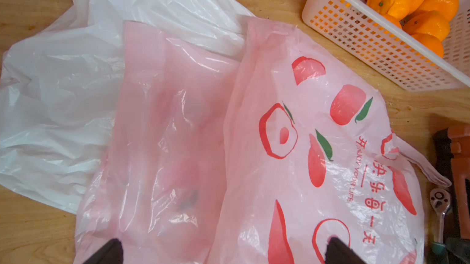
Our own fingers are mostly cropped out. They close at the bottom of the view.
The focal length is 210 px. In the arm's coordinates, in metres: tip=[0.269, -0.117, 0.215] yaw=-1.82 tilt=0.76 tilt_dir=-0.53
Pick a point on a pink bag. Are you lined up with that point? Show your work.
Pink bag: at (321, 177)
Spot straight below the gripper: (190, 212)
Offset right in the image ~ 0.124 m
Offset up in the image ~ 0.036 m
Image right, in the arm's axes = (cos(yaw), sin(yaw)) = (cos(-1.82), sin(-1.82)) = (-0.247, -0.969)
Image up, in the arm's axes = (-sin(yaw), cos(yaw)) = (0.969, -0.247)
Move = offset right * image right + offset up * image up = 0.124 * (-0.247, -0.969) + 0.036 * (0.969, -0.247) = (0.004, -0.129) m
Goal = tip + move = (0.269, -0.117) + (0.004, -0.129) = (0.273, -0.246) m
Distance to move = sqrt(0.004**2 + (-0.129)**2) = 0.129 m
Lined up (within 0.02 m)? 0.129 >= 0.02, so no
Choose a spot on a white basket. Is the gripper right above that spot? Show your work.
White basket: at (337, 13)
Spot straight below the gripper: (190, 212)
Offset right in the image ~ 0.218 m
Offset up in the image ~ 0.279 m
Image right, in the arm's axes = (cos(yaw), sin(yaw)) = (cos(-1.82), sin(-1.82)) = (-0.247, -0.969)
Image up, in the arm's axes = (-sin(yaw), cos(yaw)) = (0.969, -0.247)
Move = offset right * image right + offset up * image up = 0.218 * (-0.247, -0.969) + 0.279 * (0.969, -0.247) = (0.217, -0.280) m
Goal = tip + move = (0.269, -0.117) + (0.217, -0.280) = (0.486, -0.397) m
Distance to move = sqrt(0.217**2 + (-0.280)**2) = 0.354 m
Lined up (within 0.02 m)? 0.354 >= 0.02, so no
